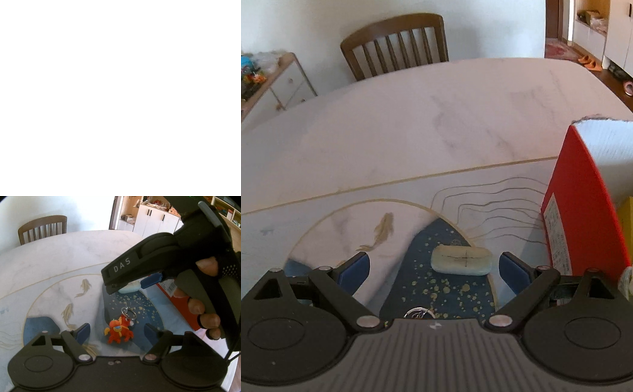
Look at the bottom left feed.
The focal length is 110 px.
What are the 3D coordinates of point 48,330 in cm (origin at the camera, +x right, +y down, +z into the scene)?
(-10.7, 4.8, 14.3)

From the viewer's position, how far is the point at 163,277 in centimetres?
12.2

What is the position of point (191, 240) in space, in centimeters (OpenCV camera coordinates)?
(5.6, -4.5, 6.4)

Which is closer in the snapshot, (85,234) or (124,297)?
(124,297)

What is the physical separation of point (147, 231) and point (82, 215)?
1.587m

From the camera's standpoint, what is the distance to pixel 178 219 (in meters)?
1.354

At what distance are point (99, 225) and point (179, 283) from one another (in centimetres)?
128.2

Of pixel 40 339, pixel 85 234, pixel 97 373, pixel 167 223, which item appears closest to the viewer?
pixel 97 373

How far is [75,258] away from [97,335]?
22.0 cm

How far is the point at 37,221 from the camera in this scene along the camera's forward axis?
0.562m

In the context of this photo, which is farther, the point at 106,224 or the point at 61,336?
the point at 106,224

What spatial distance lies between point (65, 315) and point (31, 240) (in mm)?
987

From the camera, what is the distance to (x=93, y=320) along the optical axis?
17.2 cm

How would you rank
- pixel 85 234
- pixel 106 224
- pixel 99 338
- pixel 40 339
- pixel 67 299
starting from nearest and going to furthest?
pixel 40 339 → pixel 99 338 → pixel 67 299 → pixel 85 234 → pixel 106 224

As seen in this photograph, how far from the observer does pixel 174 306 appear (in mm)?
227

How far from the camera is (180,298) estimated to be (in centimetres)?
21.0

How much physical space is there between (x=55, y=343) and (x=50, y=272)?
0.671 feet

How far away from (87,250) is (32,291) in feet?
0.665

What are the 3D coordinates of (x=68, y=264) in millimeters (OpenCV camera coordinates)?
(-127, -87, 253)

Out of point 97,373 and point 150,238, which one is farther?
point 150,238

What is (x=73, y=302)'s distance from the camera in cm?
18.6

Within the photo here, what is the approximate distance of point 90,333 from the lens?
6.19 inches

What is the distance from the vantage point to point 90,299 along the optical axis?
0.197 m
